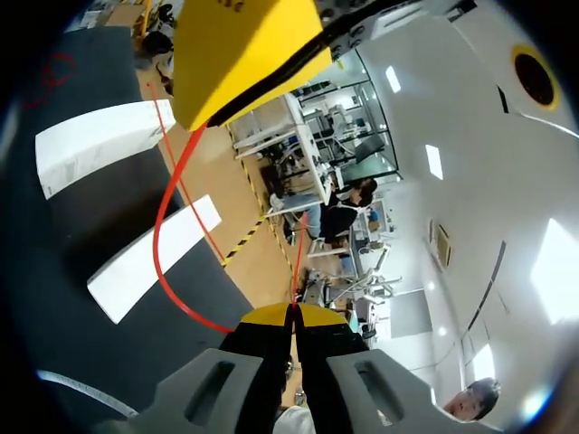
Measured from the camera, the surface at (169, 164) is 3.6 feet away.
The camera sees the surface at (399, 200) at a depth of 13.5 feet.
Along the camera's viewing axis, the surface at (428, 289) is 13.4 feet out.
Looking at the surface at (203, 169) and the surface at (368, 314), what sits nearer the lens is the surface at (203, 169).
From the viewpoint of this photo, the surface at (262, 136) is 5.8 feet away.
